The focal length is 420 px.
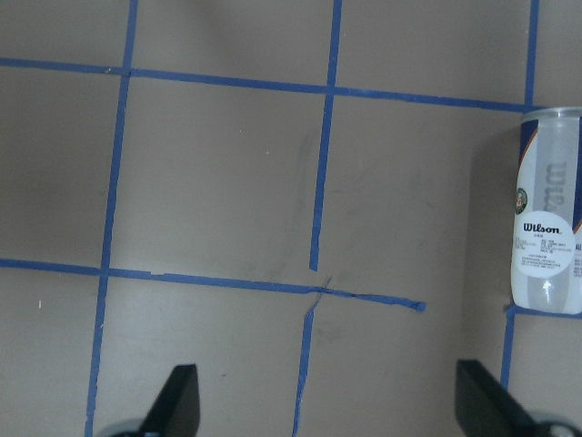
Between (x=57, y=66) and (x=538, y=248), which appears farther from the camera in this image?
(x=57, y=66)

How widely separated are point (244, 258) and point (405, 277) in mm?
191

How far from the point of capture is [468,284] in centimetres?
50.0

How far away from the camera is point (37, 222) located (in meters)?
0.495

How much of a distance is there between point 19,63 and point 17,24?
1.81 inches

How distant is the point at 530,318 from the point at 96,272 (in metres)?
0.517

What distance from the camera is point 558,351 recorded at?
19.75 inches

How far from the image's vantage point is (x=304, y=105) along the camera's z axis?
1.623ft

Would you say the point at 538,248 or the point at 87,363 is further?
the point at 87,363

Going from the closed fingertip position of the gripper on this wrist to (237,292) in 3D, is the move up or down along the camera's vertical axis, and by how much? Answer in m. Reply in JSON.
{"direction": "down", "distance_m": 0.028}

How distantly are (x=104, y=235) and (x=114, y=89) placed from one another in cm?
17.1

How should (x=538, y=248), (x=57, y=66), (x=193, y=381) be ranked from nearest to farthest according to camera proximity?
(x=193, y=381)
(x=538, y=248)
(x=57, y=66)

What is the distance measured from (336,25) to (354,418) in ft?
1.521

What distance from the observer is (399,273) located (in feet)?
1.635

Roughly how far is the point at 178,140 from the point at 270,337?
0.837 ft

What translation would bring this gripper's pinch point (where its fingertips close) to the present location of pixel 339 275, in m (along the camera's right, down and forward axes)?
(0.044, 0.007, 0.337)

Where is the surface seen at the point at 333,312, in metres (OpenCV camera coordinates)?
(0.048, 0.109, 0.498)

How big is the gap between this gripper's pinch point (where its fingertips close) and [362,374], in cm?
36.8

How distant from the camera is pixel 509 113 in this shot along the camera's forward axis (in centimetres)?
49.8

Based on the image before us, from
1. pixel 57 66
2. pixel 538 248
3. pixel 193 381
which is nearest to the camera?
pixel 193 381

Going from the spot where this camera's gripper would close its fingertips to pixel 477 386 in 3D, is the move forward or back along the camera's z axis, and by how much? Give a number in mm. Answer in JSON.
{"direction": "back", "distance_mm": 33}

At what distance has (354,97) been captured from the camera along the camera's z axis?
49.5 centimetres

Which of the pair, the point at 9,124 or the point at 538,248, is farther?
the point at 9,124

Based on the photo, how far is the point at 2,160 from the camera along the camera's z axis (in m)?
0.494

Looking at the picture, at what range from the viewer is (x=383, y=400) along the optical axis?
50.0cm

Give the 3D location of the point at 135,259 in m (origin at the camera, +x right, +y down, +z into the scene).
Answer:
(-0.184, 0.047, 0.496)

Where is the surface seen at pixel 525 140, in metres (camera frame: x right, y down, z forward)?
(0.258, -0.088, 0.466)
